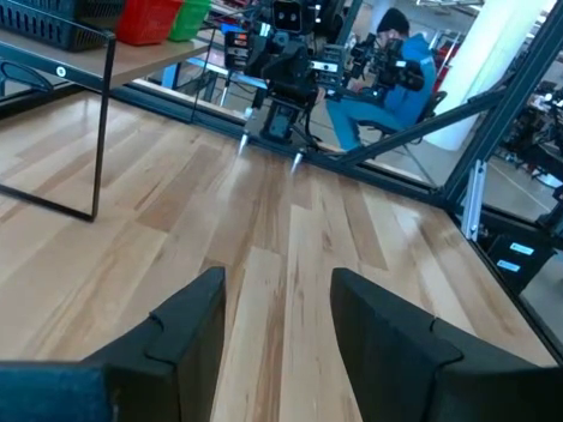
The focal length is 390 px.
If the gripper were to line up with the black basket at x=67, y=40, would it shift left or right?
left
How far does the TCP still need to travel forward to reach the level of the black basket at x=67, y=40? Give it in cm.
25.3 centimetres
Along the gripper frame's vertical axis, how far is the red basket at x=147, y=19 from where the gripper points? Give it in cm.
11.9 centimetres up
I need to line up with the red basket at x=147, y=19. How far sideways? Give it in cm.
12.9 centimetres left
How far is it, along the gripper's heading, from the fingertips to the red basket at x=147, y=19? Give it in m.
0.394 metres
